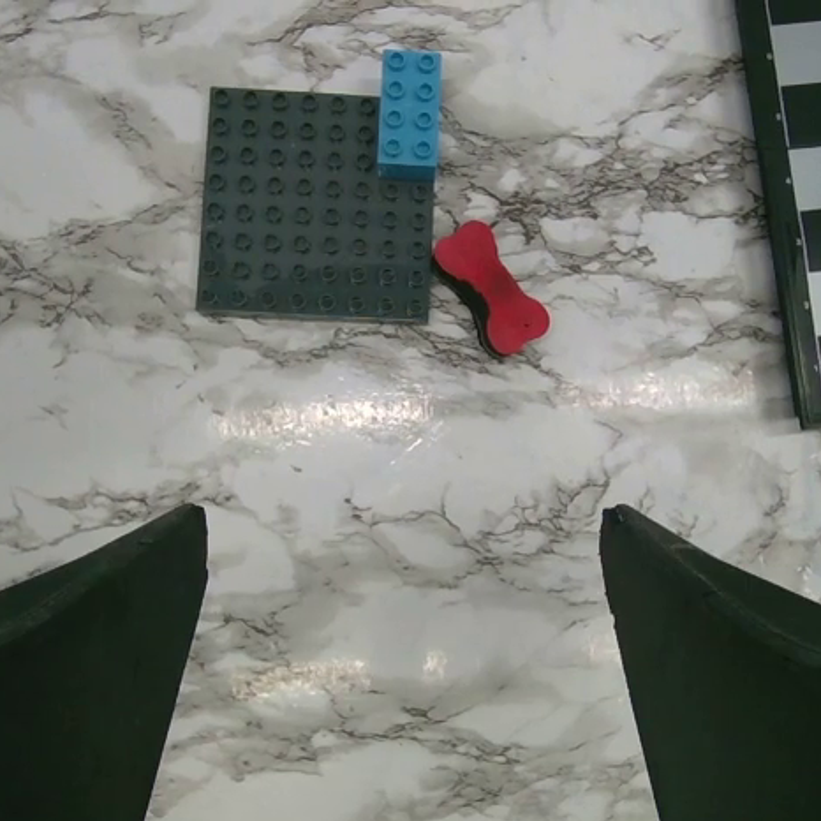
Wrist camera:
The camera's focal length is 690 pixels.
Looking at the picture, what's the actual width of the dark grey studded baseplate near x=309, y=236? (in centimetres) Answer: 12.7 cm
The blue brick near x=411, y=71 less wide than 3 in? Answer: Yes
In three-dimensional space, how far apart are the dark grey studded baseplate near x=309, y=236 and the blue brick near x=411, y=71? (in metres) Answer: It's about 0.104 m.
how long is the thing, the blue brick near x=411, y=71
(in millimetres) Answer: Approximately 68 mm.
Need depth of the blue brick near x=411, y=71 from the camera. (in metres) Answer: Close to 0.369 m.
